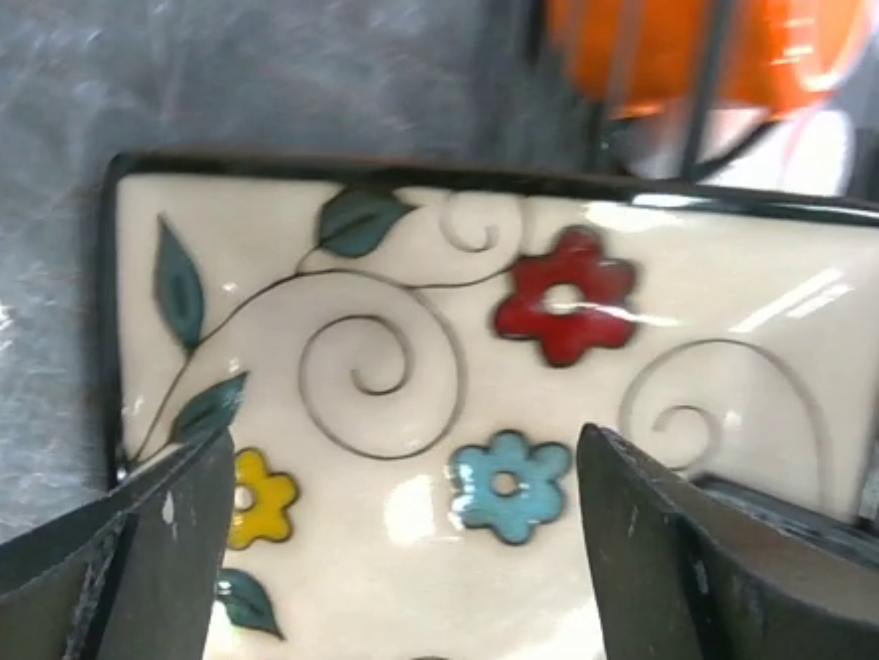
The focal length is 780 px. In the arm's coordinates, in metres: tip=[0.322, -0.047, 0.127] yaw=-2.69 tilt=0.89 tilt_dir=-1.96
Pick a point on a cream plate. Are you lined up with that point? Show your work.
Cream plate: at (408, 334)
Going straight down, the gripper lands at: (163, 330)
Error right in the picture ≈ 0.048 m
Error up in the picture ≈ 0.000 m
Picture right, in the arm's axes = (cos(yaw), sin(yaw)) = (cos(-2.69), sin(-2.69)) = (-0.900, -0.436)
Picture up, in the arm's axes = (-sin(yaw), cos(yaw)) = (0.436, -0.900)
Move = error right * picture right + error up * picture up = 0.048 * (-0.900, -0.436) + 0.000 * (0.436, -0.900) = (-0.043, -0.021) m
New position = tip + move = (0.322, -0.047) + (-0.043, -0.021) = (0.279, -0.068) m
Length of the move = sqrt((-0.043)^2 + (-0.021)^2) = 0.048 m
Lined up (within 0.02 m)? 0.048 >= 0.02, so no
